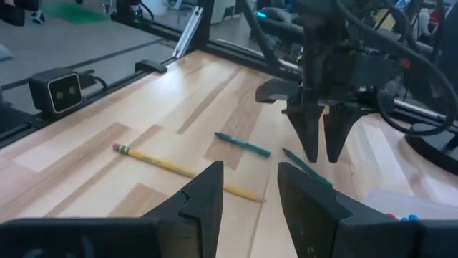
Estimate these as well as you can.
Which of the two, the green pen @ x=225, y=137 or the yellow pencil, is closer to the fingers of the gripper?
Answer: the yellow pencil
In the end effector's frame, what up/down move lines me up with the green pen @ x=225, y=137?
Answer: down: 2.9 inches
